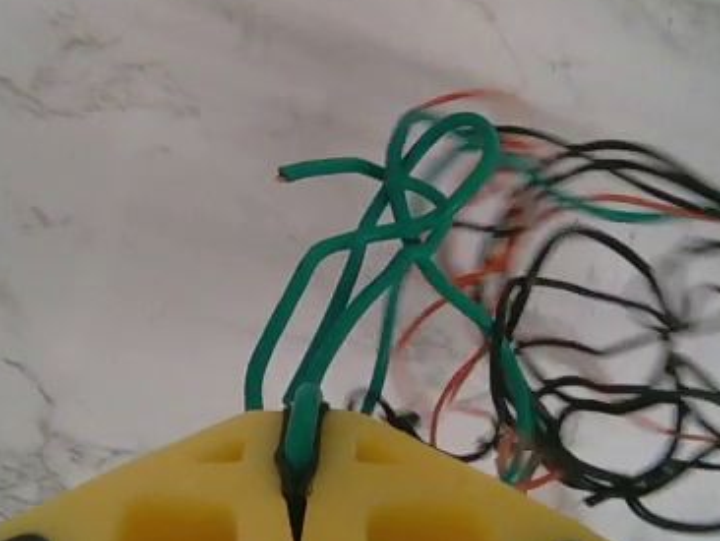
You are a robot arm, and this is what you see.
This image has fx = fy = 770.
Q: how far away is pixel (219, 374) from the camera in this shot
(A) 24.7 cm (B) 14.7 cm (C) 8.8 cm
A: (A) 24.7 cm
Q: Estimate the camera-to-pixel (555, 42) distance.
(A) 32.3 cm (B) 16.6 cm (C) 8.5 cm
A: (A) 32.3 cm
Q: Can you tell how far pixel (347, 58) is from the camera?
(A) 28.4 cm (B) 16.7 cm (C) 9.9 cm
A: (A) 28.4 cm
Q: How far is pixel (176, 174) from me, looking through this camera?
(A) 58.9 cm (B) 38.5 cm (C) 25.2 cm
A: (C) 25.2 cm
